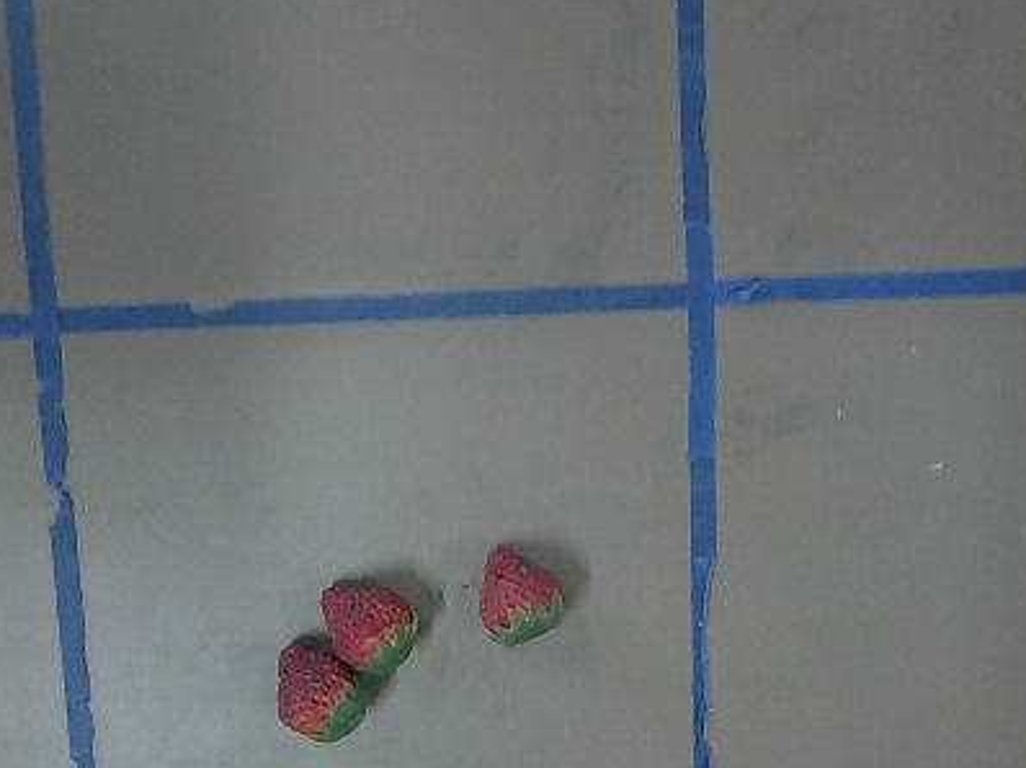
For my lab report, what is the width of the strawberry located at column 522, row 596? In reality, the strawberry located at column 522, row 596 is 1.2 in wide.
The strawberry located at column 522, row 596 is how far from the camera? Relative to the camera, the strawberry located at column 522, row 596 sits at a depth of 17.1 in.
